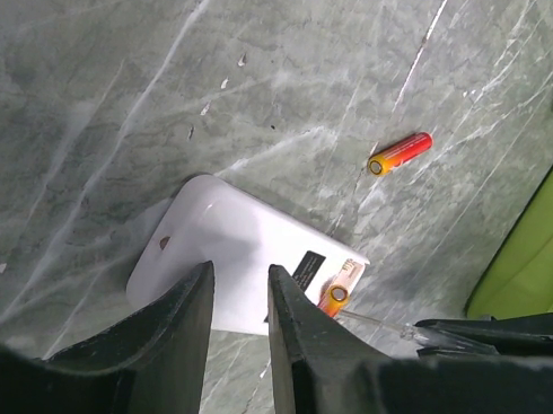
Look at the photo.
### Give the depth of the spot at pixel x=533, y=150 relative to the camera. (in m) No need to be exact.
roughly 0.42 metres

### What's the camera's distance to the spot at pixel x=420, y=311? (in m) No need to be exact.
roughly 0.42 metres

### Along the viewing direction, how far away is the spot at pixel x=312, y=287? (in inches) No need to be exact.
roughly 8 inches

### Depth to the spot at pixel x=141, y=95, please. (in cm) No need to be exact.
roughly 12 centimetres

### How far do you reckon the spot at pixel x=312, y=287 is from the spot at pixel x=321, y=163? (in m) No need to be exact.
roughly 0.06 metres

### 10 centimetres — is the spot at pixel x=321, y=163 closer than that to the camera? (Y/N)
N

